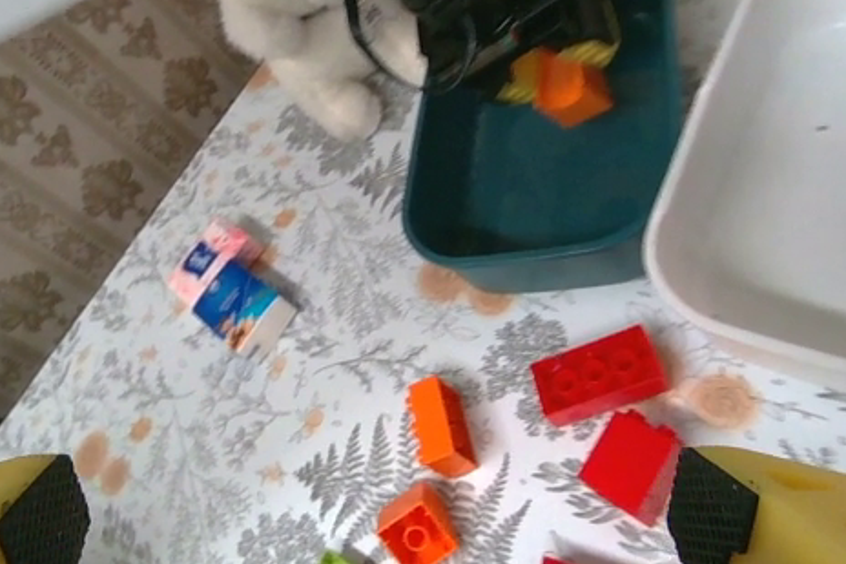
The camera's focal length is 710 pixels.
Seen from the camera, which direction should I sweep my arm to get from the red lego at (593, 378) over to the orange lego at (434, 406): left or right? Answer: left
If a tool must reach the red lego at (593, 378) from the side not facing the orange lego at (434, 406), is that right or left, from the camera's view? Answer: right
